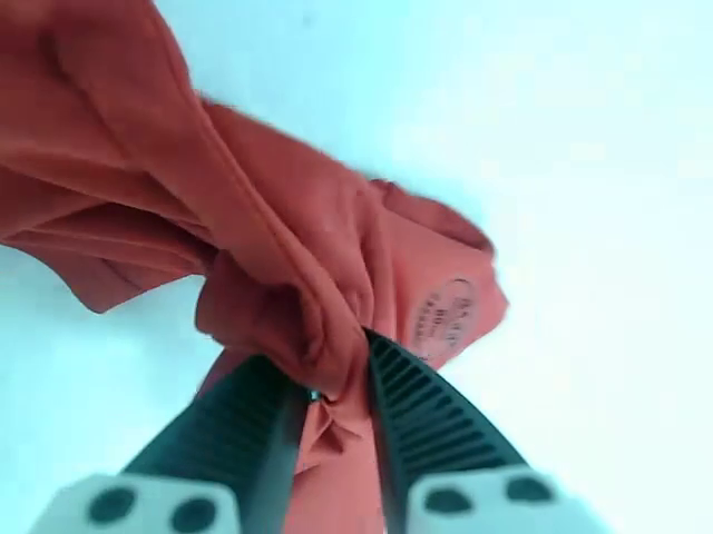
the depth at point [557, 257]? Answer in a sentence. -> The depth is 193 mm.
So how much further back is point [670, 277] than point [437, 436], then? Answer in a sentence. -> My estimate is 109 mm.
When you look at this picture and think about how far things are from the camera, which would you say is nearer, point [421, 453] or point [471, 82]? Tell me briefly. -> Going with point [421, 453].
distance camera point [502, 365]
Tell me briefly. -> Approximately 207 mm.
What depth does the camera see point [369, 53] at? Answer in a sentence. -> That's 162 mm.
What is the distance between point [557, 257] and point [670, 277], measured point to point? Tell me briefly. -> 51 mm
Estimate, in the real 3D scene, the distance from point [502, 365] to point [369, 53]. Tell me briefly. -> Around 130 mm.
